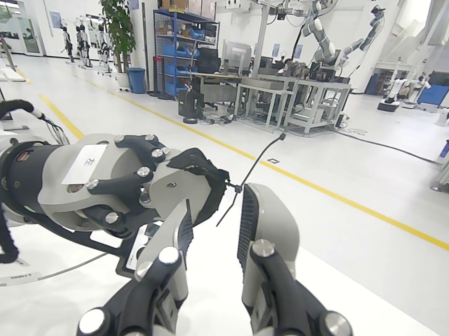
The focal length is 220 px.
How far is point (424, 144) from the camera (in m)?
3.545
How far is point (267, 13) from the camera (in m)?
3.458
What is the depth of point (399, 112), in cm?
502.0
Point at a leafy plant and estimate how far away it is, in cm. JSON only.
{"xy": [114, 4], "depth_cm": 417.3}
